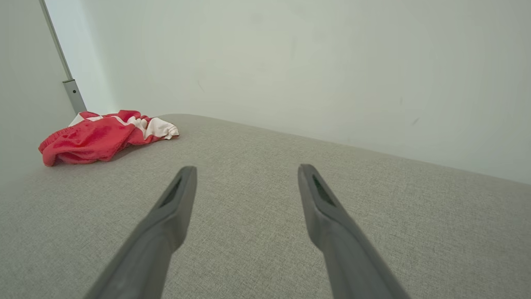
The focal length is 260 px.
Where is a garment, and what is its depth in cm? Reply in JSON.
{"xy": [98, 135], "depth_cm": 40.8}
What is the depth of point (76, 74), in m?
1.01
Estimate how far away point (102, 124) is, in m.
0.41
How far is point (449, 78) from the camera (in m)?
0.44
